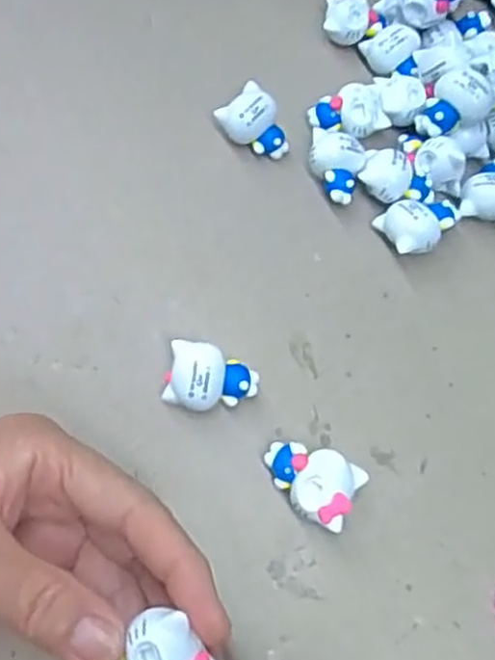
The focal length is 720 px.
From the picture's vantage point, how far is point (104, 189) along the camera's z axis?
32.1 centimetres

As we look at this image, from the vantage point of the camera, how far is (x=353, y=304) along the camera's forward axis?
1.035 ft

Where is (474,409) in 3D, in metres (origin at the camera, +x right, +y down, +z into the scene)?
(0.091, 0.031, 0.307)

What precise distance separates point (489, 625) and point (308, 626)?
0.07 metres

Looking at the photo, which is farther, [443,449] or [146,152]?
[146,152]

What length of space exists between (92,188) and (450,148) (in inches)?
6.30

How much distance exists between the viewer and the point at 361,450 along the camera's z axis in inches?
11.58

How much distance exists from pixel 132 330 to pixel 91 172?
0.08m

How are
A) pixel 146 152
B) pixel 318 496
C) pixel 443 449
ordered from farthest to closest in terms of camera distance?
pixel 146 152
pixel 443 449
pixel 318 496

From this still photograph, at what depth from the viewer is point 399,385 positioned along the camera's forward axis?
1.005 feet

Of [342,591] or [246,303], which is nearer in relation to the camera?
[342,591]

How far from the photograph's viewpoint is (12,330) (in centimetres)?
29.1

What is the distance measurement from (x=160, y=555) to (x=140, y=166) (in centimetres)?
18.0

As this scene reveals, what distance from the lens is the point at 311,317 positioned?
31.0 centimetres

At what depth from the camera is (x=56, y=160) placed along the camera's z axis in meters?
0.32

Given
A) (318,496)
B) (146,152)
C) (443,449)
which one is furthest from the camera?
(146,152)

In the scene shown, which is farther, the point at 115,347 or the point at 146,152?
the point at 146,152

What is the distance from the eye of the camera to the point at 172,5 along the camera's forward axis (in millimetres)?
360

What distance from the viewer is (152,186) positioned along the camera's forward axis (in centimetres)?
32.6

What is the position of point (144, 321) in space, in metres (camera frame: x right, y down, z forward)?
(-0.043, -0.004, 0.299)

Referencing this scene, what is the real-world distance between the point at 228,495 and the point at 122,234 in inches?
4.71

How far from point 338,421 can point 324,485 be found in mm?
36

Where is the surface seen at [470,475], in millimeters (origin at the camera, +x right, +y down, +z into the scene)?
(86, 56, 298)
